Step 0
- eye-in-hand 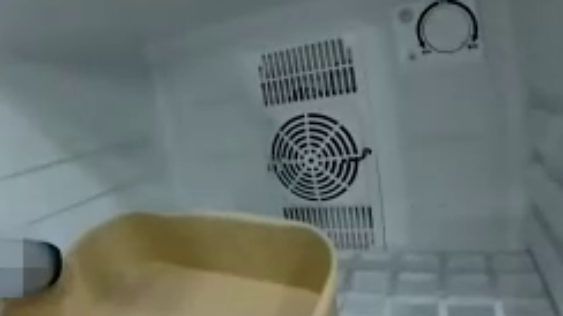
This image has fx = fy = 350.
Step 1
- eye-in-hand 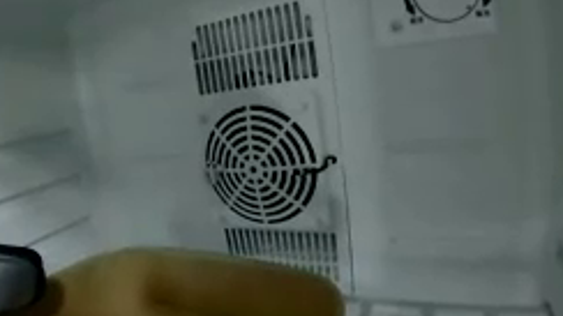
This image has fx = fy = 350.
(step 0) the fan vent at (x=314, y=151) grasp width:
80 mm.
